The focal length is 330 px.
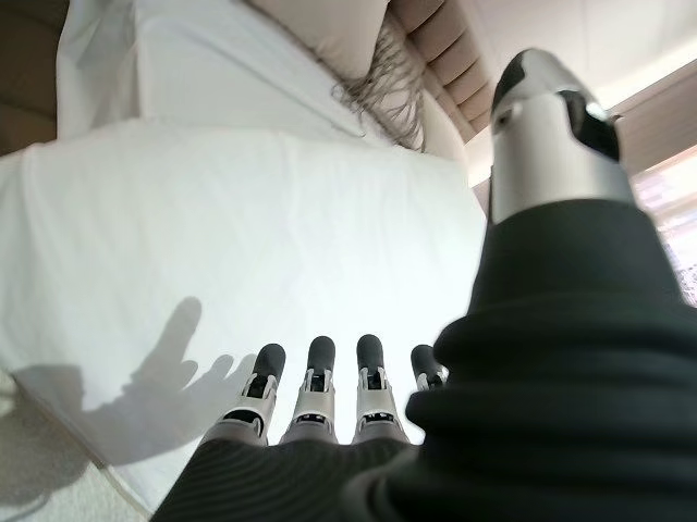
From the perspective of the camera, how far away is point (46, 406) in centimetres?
23.8

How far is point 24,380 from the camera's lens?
237 millimetres

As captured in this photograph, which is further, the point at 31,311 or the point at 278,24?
the point at 278,24

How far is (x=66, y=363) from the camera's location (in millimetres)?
238

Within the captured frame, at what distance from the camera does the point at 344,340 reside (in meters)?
0.36

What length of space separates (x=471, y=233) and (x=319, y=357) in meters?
0.72

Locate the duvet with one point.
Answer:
[241,250]

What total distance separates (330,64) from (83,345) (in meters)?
0.98

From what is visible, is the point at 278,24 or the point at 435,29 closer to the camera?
the point at 278,24

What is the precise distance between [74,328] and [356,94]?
1.02 m

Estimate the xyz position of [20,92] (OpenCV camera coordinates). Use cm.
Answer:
(-45.5, -24.5, 47.5)

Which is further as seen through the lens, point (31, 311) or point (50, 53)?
point (50, 53)

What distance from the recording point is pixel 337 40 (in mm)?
932

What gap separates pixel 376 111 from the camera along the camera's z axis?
3.618ft

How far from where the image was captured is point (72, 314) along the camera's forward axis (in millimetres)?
243

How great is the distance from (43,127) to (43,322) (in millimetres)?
396

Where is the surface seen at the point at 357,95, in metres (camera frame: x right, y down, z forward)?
(0.056, -0.532, 1.051)

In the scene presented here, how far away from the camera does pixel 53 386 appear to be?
0.24m
